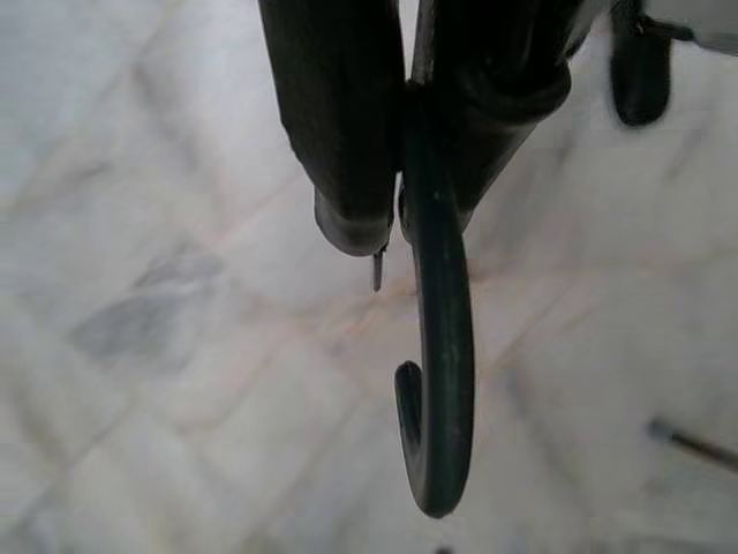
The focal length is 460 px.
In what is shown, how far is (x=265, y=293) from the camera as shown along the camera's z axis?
2.180 ft

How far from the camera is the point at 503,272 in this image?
2.128 feet

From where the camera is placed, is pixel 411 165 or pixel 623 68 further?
pixel 623 68

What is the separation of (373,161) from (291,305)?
61.0 cm

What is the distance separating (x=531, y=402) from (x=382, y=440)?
22.7 centimetres

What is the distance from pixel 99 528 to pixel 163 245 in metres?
0.534

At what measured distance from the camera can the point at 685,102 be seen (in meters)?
0.607

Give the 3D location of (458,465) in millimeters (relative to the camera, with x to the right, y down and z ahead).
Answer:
(12, 24, 61)

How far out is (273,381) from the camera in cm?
68.4

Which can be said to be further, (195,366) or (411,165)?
(195,366)

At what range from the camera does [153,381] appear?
2.287ft

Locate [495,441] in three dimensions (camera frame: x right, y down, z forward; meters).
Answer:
(0.190, 0.237, 0.693)

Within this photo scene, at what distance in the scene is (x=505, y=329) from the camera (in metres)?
0.661

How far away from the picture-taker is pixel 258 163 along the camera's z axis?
25.21 inches

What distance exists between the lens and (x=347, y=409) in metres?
0.688

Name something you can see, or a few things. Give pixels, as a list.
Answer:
- hanger [439,380]

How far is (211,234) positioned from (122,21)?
309 millimetres
